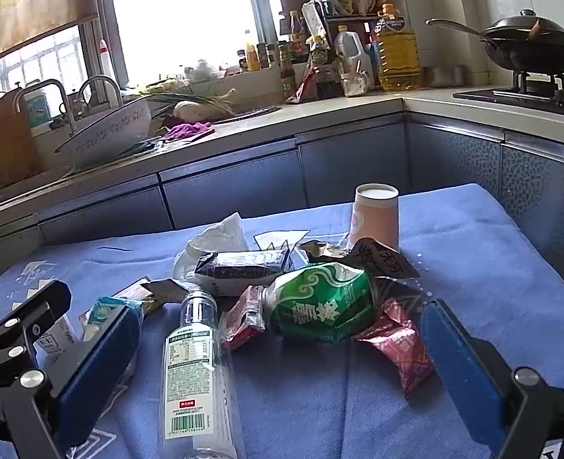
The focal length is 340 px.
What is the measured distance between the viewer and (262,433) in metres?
0.25

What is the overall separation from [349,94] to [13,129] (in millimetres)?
1307

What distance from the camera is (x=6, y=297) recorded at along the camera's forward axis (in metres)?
0.52

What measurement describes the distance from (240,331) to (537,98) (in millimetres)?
855

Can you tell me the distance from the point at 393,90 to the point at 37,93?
4.599 ft

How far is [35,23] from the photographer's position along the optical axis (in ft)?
3.06

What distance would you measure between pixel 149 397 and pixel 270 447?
14.0 cm

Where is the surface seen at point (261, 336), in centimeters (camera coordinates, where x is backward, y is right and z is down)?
(-35.8, -2.2, 11.7)

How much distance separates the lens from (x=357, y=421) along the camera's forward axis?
244 mm

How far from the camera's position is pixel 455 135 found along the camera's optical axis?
2.626 feet

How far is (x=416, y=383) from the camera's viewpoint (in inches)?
9.99

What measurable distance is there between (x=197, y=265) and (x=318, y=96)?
104.2cm

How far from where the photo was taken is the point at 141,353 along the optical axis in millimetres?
360

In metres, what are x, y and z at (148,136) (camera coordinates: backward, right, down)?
(-1.039, -0.446, -0.306)

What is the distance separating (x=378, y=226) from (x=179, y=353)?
261 millimetres

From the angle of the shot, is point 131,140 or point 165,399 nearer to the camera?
point 165,399

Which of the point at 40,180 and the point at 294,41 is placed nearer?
the point at 40,180

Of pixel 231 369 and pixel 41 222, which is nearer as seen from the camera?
pixel 231 369

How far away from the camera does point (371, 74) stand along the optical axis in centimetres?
114.2

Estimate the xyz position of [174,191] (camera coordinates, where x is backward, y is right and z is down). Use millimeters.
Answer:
(-846, -281, -96)

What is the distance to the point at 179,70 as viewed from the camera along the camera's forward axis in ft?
4.01

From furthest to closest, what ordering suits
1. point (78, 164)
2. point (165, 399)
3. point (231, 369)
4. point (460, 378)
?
1. point (78, 164)
2. point (231, 369)
3. point (165, 399)
4. point (460, 378)

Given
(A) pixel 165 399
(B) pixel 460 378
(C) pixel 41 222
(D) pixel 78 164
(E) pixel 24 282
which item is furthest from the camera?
(D) pixel 78 164
